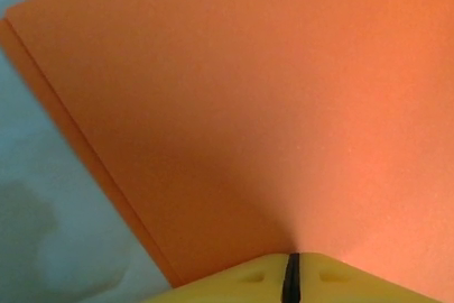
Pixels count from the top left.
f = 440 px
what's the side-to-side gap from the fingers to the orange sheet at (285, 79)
0.1 cm to the left
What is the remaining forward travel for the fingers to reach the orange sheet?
~0.7 cm
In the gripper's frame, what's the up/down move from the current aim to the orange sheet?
4.2 cm up
